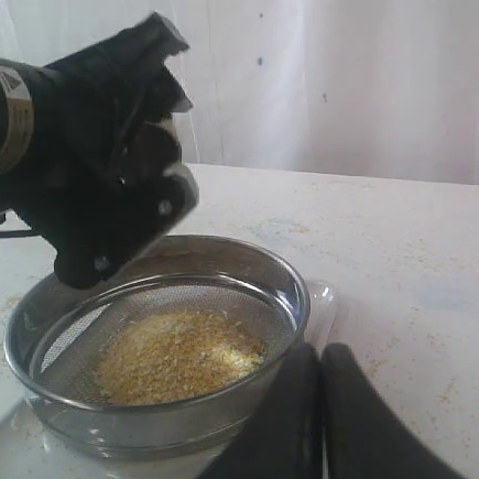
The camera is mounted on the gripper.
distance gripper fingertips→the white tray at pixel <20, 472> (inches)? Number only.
11
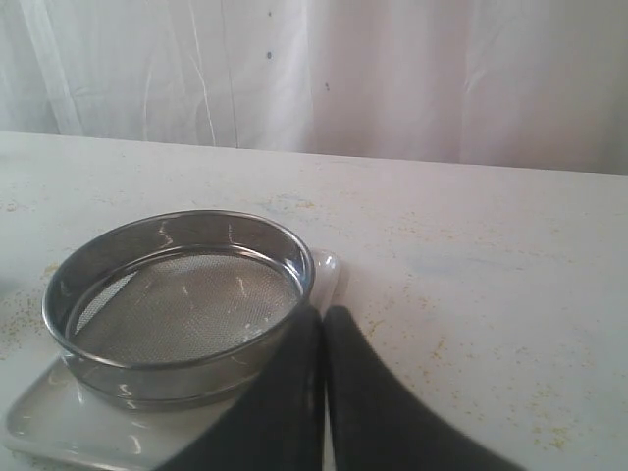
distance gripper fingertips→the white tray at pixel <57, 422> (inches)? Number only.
11
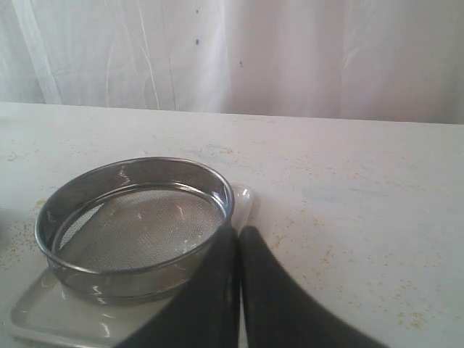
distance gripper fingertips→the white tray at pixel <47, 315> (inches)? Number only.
11
